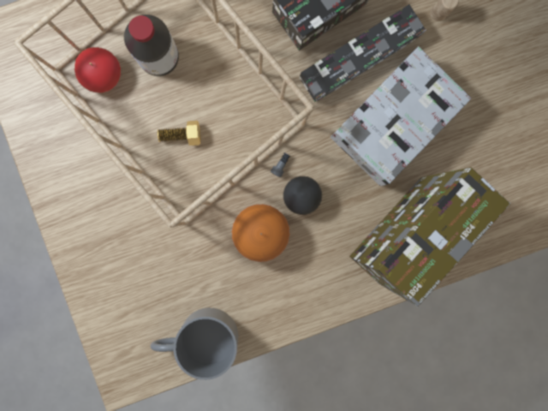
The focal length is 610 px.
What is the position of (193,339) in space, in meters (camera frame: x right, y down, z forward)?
(-0.118, 0.197, 0.893)

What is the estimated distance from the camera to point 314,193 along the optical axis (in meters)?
0.852

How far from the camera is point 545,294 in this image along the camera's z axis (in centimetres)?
174.2

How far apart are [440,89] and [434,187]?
0.160 m

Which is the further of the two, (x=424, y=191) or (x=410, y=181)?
(x=410, y=181)

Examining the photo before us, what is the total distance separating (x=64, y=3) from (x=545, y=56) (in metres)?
0.689

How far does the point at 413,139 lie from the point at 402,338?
3.325ft

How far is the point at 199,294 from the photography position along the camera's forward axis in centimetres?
89.8

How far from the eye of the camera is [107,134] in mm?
886

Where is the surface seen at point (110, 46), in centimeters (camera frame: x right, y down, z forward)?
(-24.2, -23.5, 89.7)

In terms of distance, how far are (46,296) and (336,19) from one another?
47.95 inches

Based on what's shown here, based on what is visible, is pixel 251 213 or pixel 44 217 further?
pixel 44 217

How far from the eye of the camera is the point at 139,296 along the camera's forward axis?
2.935ft

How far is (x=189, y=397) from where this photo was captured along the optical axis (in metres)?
1.706

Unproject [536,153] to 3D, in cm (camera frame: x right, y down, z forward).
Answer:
(39.6, -7.8, 91.6)

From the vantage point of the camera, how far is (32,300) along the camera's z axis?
1.694 metres

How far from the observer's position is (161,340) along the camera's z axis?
0.866 meters

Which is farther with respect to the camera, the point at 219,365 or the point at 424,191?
the point at 219,365

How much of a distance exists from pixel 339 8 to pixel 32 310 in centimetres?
128.0

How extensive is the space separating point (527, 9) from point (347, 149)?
0.353m

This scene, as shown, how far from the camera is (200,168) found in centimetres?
90.0
